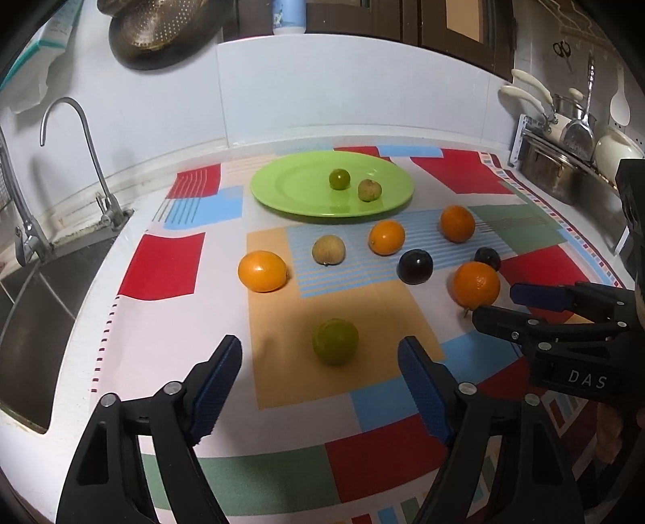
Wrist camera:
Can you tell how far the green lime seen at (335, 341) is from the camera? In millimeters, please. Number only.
140
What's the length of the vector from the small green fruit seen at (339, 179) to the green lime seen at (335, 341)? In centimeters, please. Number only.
22.5
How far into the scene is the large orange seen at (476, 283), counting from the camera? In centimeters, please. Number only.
15.5
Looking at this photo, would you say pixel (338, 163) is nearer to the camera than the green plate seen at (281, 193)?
no
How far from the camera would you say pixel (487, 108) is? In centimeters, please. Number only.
39.8
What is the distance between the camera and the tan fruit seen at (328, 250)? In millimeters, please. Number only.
202
